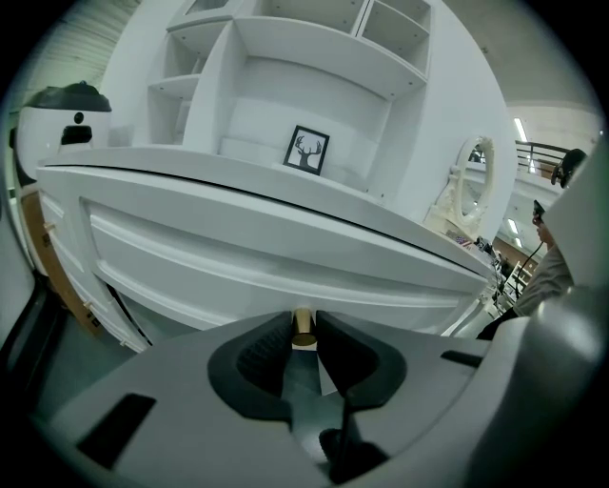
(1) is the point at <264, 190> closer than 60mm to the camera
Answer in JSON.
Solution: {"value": false}
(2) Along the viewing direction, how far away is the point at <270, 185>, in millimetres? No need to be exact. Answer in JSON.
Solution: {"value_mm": 93}
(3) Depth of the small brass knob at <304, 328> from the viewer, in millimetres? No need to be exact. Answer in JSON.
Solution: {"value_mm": 95}
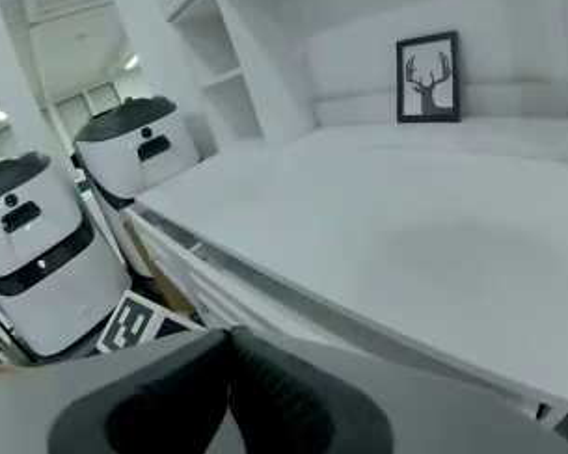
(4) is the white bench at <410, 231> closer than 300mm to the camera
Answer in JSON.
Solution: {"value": false}
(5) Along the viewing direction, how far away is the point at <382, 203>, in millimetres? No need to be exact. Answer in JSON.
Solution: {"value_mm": 439}
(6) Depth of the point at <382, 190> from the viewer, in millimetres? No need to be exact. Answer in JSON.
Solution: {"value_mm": 472}
